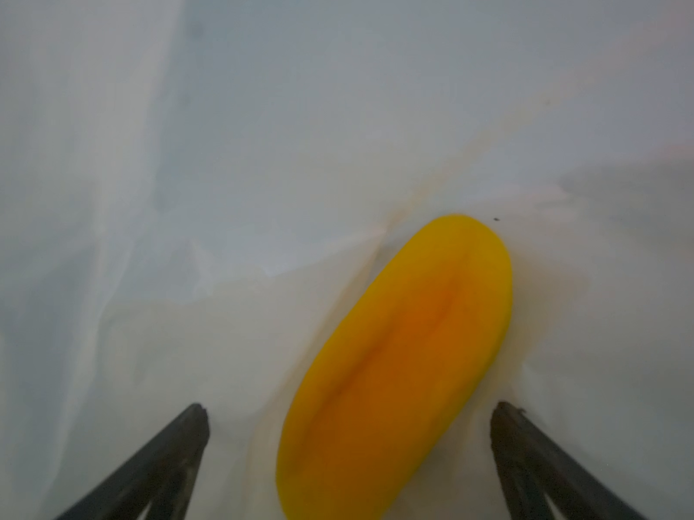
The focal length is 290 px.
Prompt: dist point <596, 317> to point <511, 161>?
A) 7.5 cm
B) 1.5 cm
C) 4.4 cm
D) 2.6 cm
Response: A)

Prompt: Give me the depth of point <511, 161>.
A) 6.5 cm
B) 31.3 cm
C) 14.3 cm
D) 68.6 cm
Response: C)

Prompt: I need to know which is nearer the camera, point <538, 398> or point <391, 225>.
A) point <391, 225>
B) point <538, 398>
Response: B)

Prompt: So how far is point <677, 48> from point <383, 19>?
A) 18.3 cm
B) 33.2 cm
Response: A)

